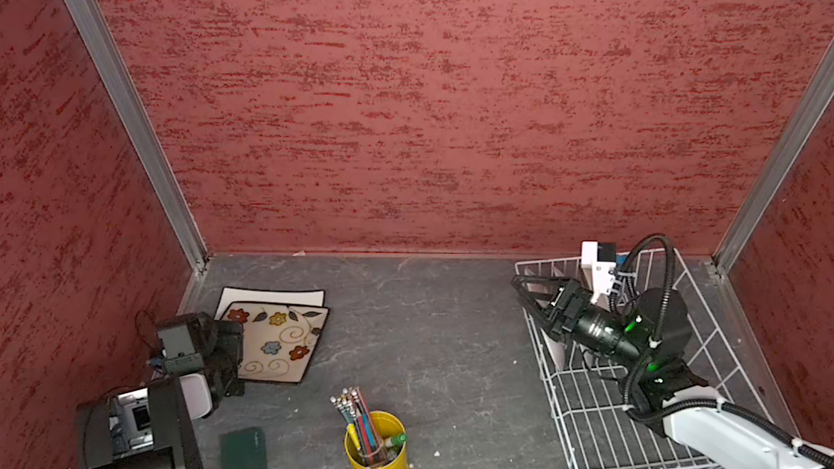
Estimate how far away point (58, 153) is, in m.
0.818
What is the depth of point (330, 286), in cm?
119.2
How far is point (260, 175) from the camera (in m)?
1.114
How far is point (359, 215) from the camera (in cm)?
119.5
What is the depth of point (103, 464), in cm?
50.3
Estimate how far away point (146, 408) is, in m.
0.559
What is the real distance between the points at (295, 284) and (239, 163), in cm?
27.2
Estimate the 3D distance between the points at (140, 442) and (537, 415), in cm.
64.6
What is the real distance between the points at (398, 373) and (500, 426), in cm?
21.9
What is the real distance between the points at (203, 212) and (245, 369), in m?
0.410
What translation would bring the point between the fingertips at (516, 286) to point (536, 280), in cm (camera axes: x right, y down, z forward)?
1.8, -0.5, -5.5
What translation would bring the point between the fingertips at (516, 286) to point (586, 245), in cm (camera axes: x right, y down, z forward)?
9.4, -5.6, -2.1
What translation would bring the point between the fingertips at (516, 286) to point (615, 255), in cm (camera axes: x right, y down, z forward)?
13.3, -4.2, -2.6
